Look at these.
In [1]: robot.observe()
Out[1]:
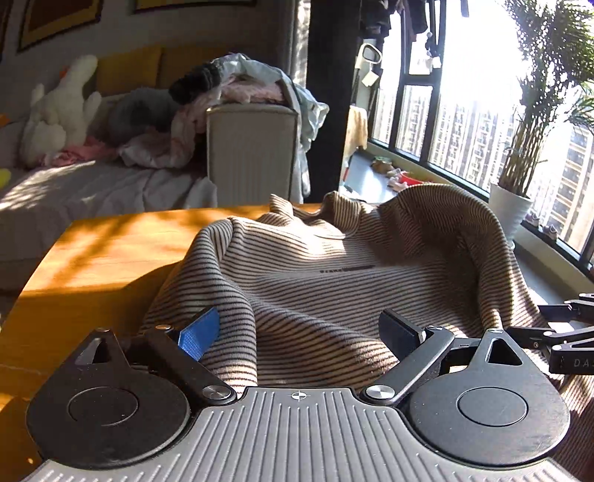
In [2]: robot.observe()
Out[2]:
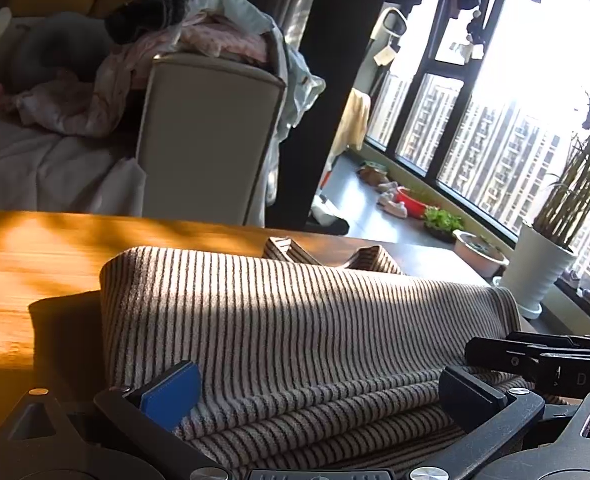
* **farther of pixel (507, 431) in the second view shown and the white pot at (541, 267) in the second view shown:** the white pot at (541, 267) in the second view shown
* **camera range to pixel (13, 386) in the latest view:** 126 millimetres
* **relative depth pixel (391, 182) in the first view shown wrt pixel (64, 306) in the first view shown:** 2253 millimetres
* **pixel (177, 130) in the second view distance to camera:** 615 millimetres
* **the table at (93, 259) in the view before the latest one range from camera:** 243 millimetres
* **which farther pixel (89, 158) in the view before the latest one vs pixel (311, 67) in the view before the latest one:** pixel (311, 67) in the view before the latest one
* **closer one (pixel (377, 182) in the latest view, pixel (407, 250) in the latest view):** pixel (407, 250) in the latest view
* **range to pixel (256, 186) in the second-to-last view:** 752 millimetres
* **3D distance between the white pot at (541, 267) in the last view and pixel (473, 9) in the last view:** 1925 millimetres
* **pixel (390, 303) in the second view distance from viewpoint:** 197 millimetres
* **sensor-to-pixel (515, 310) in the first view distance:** 176 millimetres
